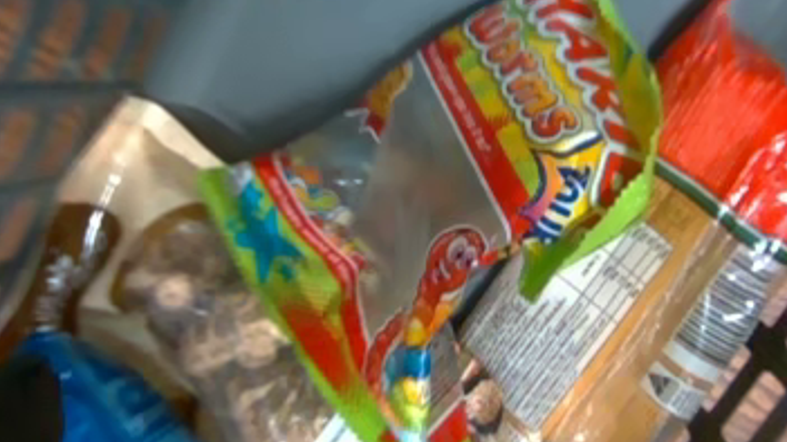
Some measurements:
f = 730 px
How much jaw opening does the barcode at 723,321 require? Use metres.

0.017 m

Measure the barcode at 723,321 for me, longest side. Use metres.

0.037 m

